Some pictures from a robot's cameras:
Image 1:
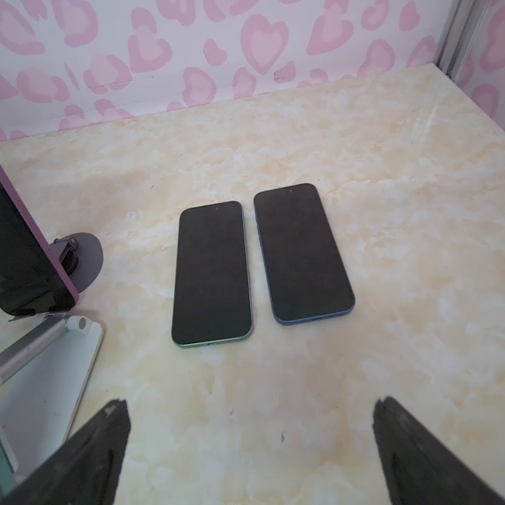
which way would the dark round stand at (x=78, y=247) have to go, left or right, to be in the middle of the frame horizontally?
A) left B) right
B

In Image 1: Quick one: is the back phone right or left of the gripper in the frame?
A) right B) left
B

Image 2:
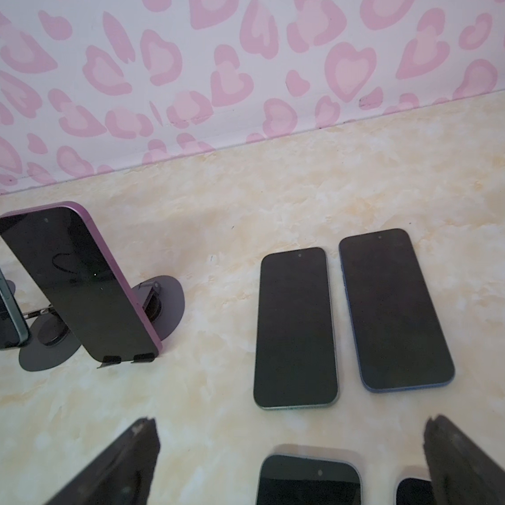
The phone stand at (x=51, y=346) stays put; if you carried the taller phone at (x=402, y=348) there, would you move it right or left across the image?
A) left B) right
A

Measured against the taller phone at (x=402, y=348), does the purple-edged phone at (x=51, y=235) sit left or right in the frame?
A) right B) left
B

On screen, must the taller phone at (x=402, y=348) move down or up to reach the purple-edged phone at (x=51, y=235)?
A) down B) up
B

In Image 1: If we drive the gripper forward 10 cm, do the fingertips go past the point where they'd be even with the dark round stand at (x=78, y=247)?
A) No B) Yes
A

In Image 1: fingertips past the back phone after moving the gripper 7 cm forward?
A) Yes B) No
B

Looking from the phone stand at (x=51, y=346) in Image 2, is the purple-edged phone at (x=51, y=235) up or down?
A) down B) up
B

